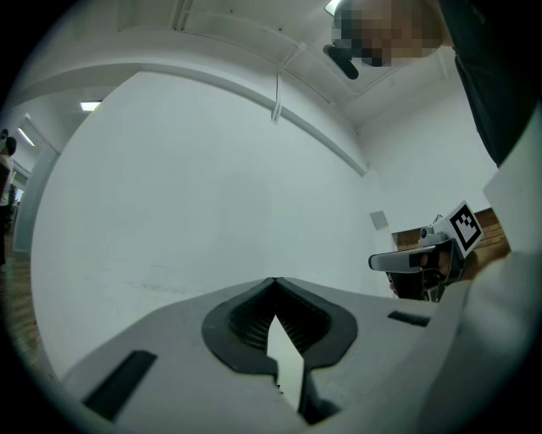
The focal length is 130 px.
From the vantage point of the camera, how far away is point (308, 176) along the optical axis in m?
0.740

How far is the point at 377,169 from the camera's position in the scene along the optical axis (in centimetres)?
126.5

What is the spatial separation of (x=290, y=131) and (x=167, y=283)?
1.005 m

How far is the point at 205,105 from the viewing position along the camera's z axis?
49.4 cm

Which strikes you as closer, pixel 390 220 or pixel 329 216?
pixel 329 216

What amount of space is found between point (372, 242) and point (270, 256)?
1.139 meters

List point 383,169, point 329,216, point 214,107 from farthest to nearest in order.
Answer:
1. point 383,169
2. point 329,216
3. point 214,107

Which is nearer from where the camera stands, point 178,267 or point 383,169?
point 178,267

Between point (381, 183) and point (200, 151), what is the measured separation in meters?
1.739

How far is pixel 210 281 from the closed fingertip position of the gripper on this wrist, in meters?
0.361

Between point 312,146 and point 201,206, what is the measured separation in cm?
85.6

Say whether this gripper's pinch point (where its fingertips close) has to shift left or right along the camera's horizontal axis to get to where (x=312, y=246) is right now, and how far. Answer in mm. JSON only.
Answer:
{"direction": "right", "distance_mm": 201}

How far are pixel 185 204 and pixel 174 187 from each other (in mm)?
76

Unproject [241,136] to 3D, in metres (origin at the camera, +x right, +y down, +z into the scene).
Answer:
(-0.147, -0.395, 0.563)

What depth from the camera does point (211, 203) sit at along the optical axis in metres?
0.427

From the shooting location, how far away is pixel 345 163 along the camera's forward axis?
1.110 m

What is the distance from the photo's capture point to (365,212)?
1.098 meters

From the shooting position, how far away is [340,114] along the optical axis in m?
1.402

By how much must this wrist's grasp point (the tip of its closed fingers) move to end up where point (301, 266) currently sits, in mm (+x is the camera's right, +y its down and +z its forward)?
(131, 180, 447)

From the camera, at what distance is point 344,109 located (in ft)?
4.558

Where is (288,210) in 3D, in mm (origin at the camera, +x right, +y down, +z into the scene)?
(78, -25, 593)

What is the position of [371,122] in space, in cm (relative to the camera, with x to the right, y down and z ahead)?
(152.9, -143.6, 139.8)

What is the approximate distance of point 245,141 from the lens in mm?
566

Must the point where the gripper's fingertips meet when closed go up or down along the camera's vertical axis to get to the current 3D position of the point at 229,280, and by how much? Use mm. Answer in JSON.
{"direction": "down", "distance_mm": 163}

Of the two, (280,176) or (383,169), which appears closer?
(280,176)

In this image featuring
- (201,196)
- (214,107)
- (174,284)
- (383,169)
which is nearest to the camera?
(174,284)

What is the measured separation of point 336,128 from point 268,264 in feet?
4.944
